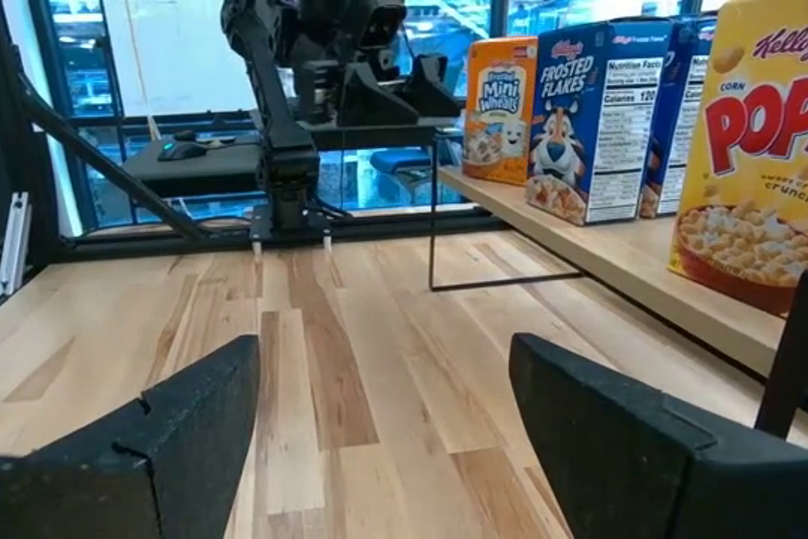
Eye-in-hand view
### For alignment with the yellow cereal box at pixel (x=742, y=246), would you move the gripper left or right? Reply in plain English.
The lateral correction needed for the yellow cereal box at pixel (x=742, y=246) is to the right.

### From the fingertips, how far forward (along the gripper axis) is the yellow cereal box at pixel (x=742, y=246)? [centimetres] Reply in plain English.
Along where the gripper points, the separation between its tips and the yellow cereal box at pixel (x=742, y=246) is 9.9 cm.

